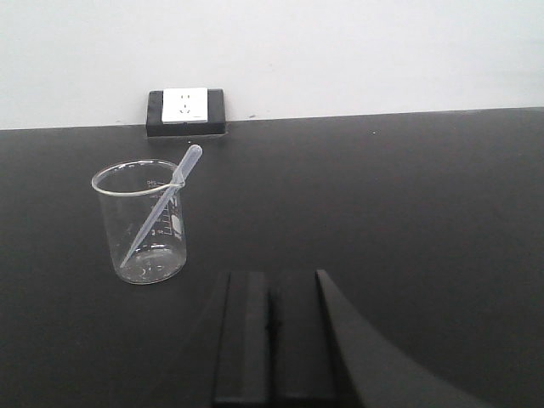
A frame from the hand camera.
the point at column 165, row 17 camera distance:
79.6 cm
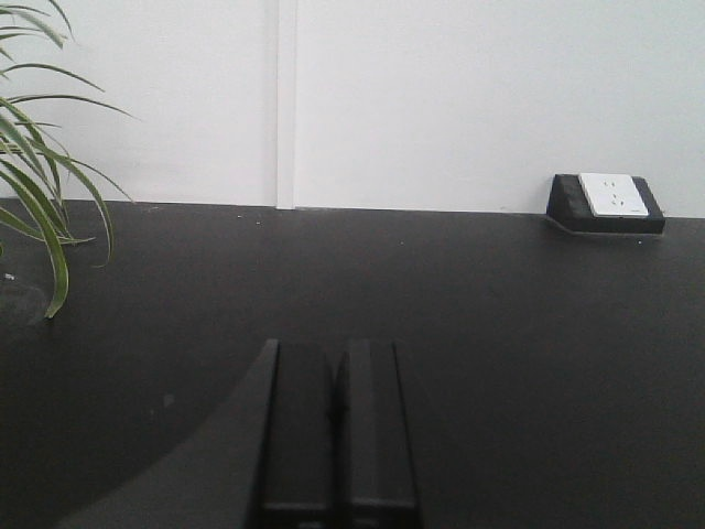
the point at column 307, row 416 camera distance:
9.3 cm
